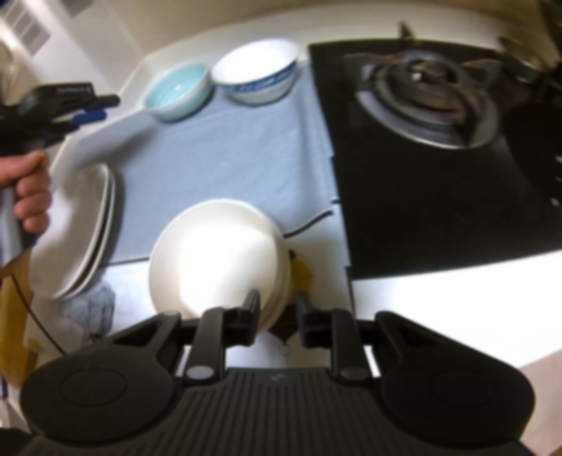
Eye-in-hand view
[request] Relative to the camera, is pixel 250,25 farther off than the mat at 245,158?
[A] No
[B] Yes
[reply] B
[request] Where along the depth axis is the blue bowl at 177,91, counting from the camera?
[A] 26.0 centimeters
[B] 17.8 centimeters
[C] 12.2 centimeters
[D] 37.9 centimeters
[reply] D
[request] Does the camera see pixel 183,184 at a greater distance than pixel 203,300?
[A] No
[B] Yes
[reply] B
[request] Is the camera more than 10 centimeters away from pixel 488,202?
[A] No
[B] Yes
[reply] B
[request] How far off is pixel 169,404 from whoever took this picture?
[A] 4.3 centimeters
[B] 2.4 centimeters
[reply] A
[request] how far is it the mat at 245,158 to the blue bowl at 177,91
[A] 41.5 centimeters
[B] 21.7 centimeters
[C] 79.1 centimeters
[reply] B
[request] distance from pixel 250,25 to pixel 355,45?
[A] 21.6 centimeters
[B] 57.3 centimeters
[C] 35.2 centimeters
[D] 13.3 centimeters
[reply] A
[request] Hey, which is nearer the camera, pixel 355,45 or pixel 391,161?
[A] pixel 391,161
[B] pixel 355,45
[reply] A
